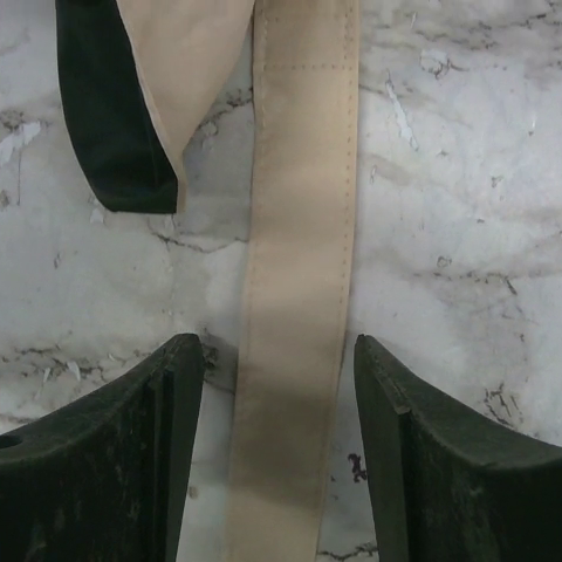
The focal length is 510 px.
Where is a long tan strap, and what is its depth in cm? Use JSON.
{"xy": [307, 55], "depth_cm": 14.6}
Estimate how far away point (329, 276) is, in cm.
15.1
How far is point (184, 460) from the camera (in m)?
0.123
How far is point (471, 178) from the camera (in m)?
0.145
